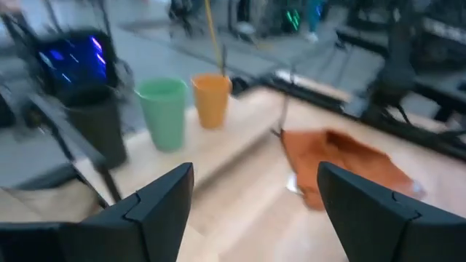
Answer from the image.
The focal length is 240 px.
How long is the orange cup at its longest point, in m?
0.116 m

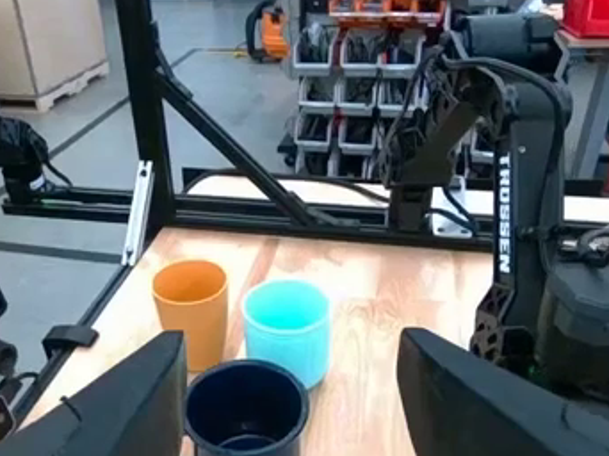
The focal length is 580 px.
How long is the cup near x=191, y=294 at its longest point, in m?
0.112 m

